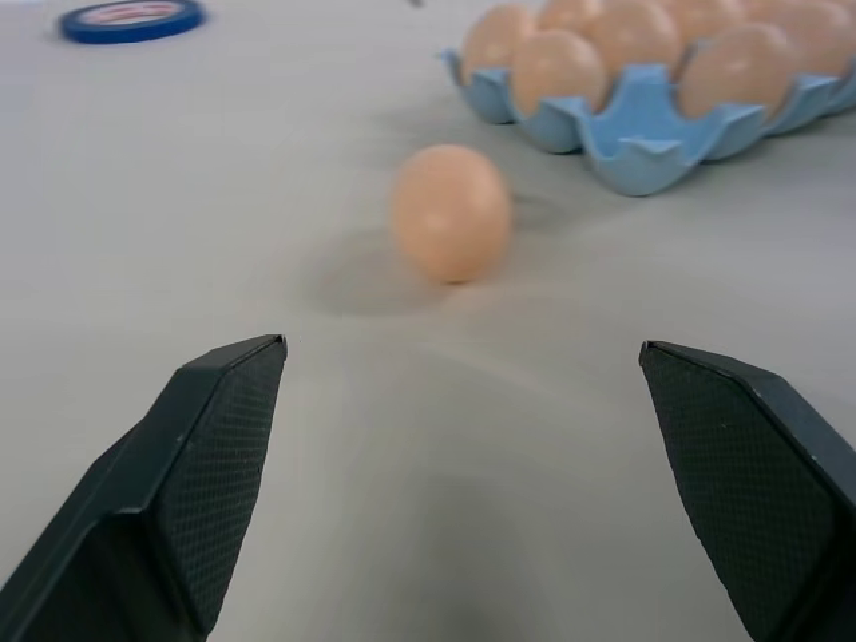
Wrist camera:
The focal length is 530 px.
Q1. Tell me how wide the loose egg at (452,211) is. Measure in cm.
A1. The loose egg at (452,211) has a width of 3.9 centimetres.

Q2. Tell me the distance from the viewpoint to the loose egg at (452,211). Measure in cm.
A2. The depth of the loose egg at (452,211) is 15.9 centimetres.

